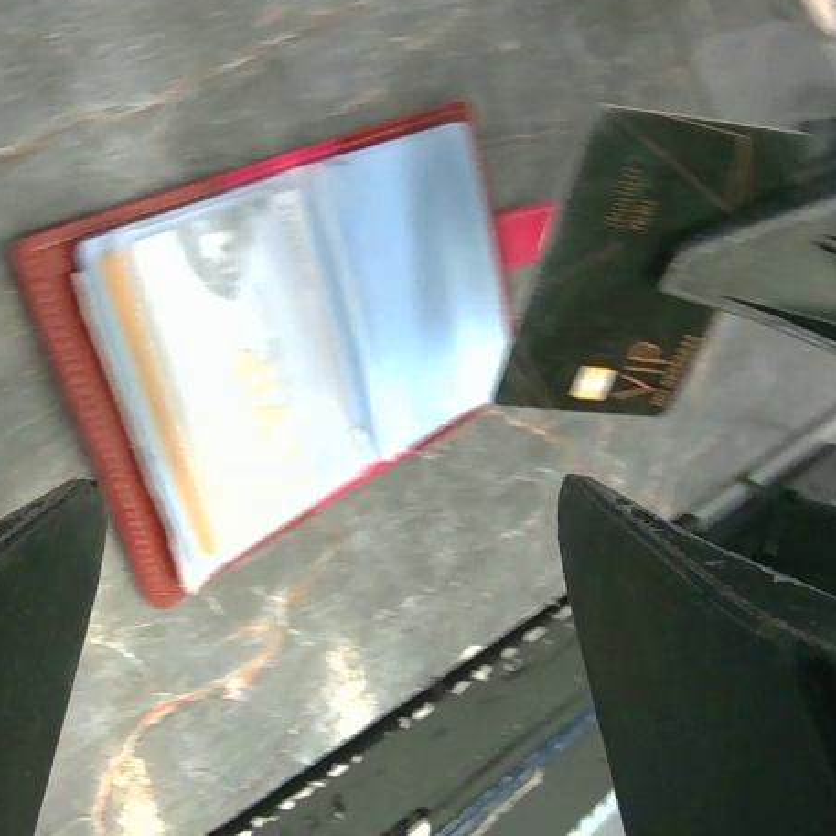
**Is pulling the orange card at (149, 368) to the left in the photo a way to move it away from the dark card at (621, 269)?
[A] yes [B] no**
A

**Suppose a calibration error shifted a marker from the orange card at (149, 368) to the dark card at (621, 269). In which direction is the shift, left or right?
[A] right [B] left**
A

